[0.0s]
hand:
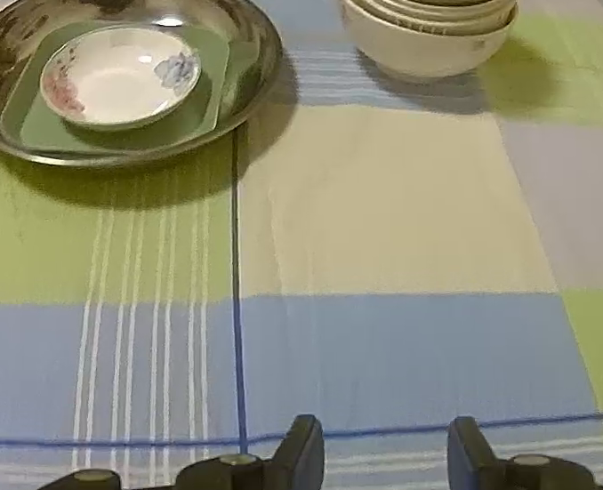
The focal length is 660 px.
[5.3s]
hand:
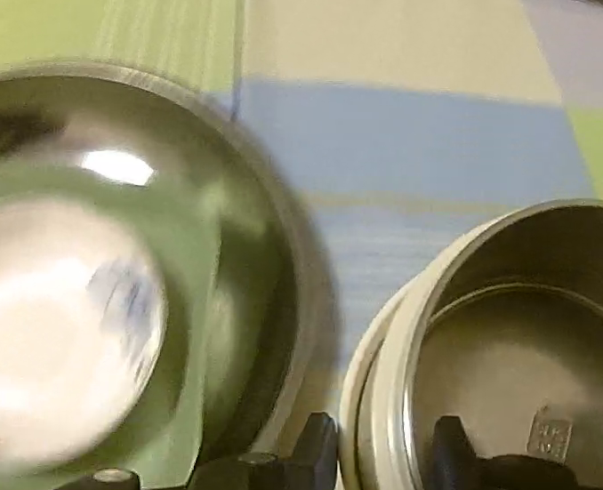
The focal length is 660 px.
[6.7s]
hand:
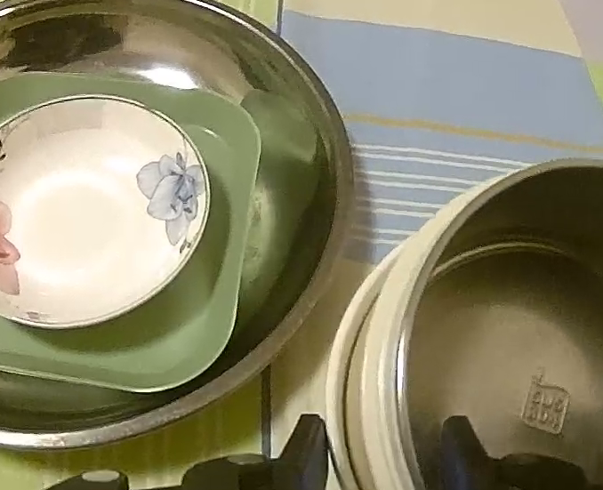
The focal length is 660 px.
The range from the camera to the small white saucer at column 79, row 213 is 25.5 cm.
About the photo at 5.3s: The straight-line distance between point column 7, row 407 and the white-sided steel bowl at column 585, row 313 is 19.9 cm.
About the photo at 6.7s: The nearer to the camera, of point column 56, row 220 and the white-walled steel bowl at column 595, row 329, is the white-walled steel bowl at column 595, row 329.
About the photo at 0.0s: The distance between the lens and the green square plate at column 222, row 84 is 42.5 cm.
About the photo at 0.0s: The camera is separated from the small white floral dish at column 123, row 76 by 43.0 cm.
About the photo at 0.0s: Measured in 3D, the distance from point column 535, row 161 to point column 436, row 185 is 7.7 cm.
